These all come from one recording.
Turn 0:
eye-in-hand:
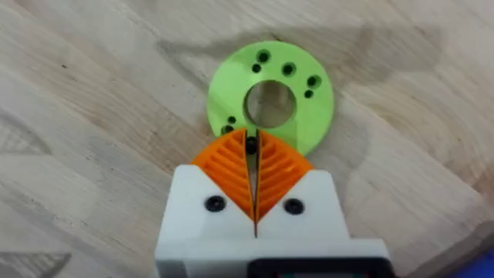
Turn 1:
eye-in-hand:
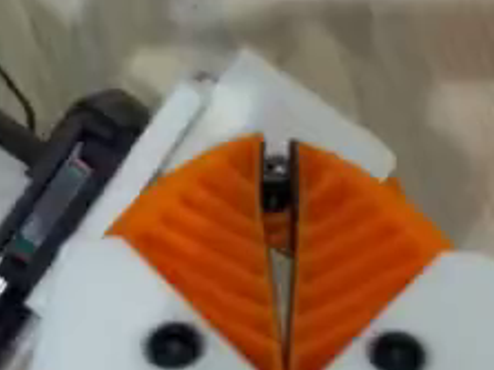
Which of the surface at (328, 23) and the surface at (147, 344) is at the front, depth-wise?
The surface at (147, 344)
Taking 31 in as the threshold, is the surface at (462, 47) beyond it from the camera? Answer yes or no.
No
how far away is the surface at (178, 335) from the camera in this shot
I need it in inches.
~4.9 in
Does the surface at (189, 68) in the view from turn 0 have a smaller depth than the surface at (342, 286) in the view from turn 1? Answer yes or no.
No
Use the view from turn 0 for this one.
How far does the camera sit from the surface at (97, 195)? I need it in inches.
~9.5 in
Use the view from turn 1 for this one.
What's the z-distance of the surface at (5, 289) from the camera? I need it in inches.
~8.3 in
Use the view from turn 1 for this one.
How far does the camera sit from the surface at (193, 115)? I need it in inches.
~8.1 in
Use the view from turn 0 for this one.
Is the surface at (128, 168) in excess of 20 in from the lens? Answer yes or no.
No
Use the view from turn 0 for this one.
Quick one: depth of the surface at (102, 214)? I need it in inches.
~9.6 in
